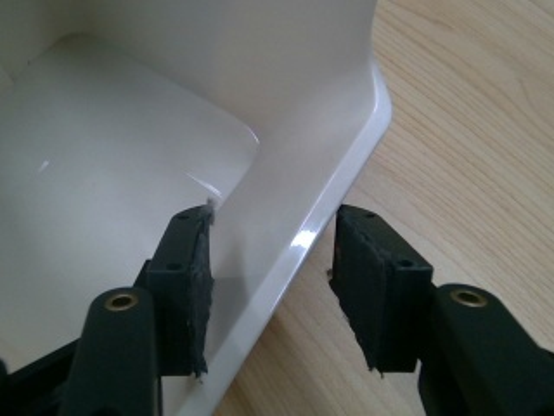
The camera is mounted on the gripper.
Where in the image do you see the tray, and how far from the camera (in centimeters)? Write 'null' for anything that's not in the picture.
column 90, row 200, 16 centimeters
I'd like the distance from the camera to the table at column 499, row 130. [centimeters] Answer in a sentence. Write 'null' for anything that's not in the picture.
The camera is 19 centimeters from the table at column 499, row 130.
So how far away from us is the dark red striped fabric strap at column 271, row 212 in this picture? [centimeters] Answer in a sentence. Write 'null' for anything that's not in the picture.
null
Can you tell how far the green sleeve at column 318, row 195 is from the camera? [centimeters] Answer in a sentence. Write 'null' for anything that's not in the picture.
null
